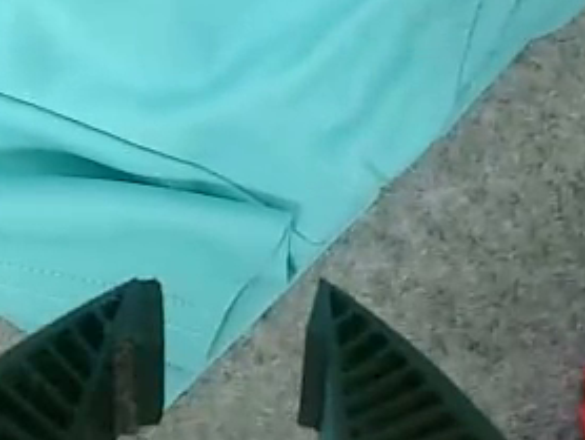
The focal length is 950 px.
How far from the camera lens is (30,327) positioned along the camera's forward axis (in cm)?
24.4

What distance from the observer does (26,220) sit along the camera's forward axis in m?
0.230

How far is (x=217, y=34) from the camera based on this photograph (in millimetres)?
218

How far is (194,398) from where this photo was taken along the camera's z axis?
0.260 metres

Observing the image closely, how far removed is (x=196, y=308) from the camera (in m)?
0.248

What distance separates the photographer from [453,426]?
104 mm

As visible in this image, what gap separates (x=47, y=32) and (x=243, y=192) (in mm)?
61

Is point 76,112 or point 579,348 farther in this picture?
point 579,348

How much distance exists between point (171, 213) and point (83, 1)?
0.056m

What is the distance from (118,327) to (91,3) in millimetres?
115

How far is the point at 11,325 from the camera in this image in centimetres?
24.6

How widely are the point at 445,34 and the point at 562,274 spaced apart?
0.074 m

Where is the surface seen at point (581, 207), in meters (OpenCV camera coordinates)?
(0.073, -0.003, 0.246)

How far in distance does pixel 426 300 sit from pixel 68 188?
0.319 feet

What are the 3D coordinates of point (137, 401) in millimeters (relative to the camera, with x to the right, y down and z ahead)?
(-19, 23, 119)

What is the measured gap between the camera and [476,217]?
24.5 centimetres

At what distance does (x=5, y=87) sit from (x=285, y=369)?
10.5 centimetres

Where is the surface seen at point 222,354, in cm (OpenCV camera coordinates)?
(-1.9, 3.6, 25.5)

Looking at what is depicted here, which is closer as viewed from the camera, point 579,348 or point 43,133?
point 43,133

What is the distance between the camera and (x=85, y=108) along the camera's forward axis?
222mm
